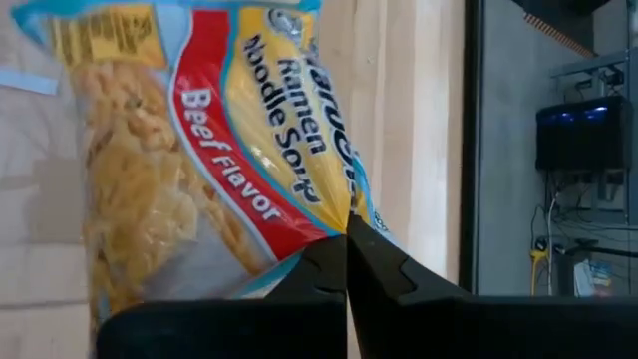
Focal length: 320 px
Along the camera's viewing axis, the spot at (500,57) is 1.99 m out.
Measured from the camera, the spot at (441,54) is 0.41 m away.
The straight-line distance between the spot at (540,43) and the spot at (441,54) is 2.50 m.
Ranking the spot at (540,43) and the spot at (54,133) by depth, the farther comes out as the spot at (540,43).
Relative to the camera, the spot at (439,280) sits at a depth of 0.06 m.
